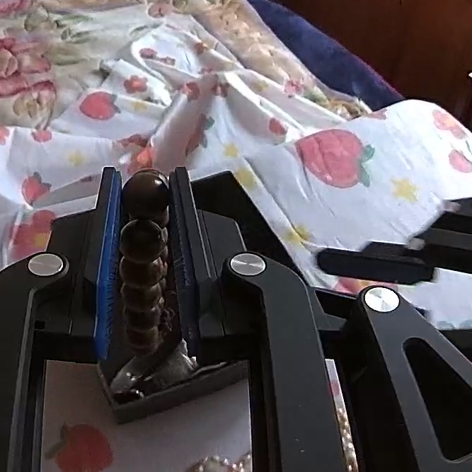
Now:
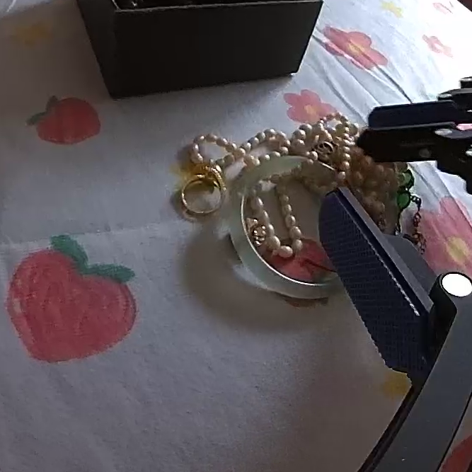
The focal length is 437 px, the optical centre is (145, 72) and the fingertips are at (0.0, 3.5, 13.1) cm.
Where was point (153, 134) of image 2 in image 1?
[162, 457]
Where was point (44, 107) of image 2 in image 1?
[59, 438]
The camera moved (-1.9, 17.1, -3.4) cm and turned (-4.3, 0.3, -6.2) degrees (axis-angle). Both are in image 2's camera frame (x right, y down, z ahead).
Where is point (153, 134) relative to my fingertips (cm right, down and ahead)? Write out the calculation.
Same point in image 1: (162, 457)
Lens distortion: too large to triangulate
Depth by eye ≈ 22.3 cm
Right of the camera = (x - centre x) · depth / focal length = (153 - 145) · 22.3 / 437 = 0.4 cm
Down from the camera = (y - centre y) · depth / focal length = (134 - 72) · 22.3 / 437 = 3.2 cm
From the fingertips = (right, down, depth) - fingertips = (0.4, 3.2, 22.3) - (0.0, 3.5, 13.1) = (0.4, -0.3, 9.2) cm
Between the fingers? no
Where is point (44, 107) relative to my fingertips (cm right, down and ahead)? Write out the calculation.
Same point in image 1: (59, 438)
Lens distortion: too large to triangulate
Depth by eye ≈ 23.0 cm
Right of the camera ≈ -5.5 cm
Down from the camera ≈ 1.9 cm
From the fingertips = (right, down, depth) - fingertips = (-5.5, 1.9, 23.0) - (0.0, 3.5, 13.1) = (-5.5, -1.6, 9.9) cm
Between the fingers? no
